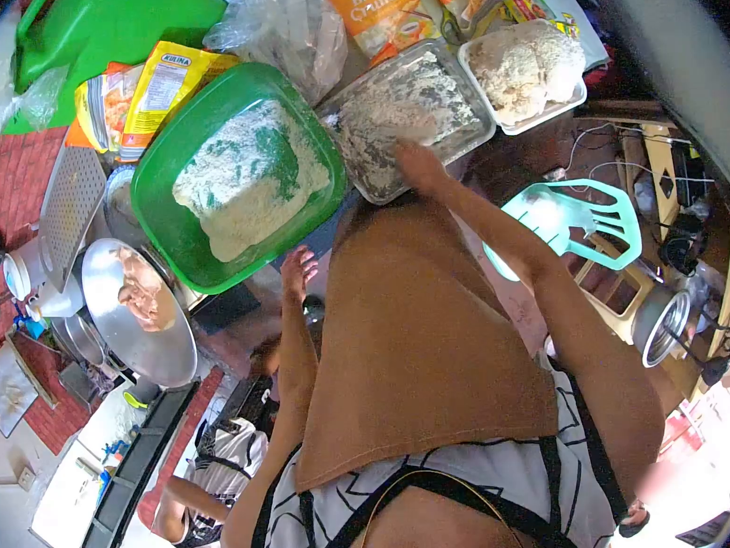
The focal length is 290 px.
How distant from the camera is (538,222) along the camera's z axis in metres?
0.99

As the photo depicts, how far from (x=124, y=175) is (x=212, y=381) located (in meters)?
1.64

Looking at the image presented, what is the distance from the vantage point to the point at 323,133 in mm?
379

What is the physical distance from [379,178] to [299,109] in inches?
12.04

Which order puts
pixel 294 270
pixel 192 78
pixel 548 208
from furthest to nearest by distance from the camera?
pixel 548 208
pixel 294 270
pixel 192 78

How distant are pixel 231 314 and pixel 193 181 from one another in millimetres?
1347

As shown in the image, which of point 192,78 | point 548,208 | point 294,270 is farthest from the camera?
point 548,208

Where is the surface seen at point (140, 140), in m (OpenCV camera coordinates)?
(-0.406, -0.249, 0.364)

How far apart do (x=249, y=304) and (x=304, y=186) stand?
133.4cm

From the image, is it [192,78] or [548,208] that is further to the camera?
[548,208]

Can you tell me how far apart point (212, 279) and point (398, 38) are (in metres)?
0.63

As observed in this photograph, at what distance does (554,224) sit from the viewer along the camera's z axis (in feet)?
3.20

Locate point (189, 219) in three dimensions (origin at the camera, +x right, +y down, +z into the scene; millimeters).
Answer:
(-377, -120, 532)

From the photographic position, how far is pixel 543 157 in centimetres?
118.2

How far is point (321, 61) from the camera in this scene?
397 millimetres

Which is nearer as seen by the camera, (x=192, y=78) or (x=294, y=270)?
(x=192, y=78)

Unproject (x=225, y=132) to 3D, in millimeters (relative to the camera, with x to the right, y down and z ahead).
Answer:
(-272, -282, 472)

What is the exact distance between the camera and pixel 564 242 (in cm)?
103.7

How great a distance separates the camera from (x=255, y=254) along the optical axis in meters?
0.50

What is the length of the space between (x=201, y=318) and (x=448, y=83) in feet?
6.12

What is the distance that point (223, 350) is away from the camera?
1803mm

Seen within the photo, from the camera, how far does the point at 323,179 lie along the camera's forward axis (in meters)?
0.52
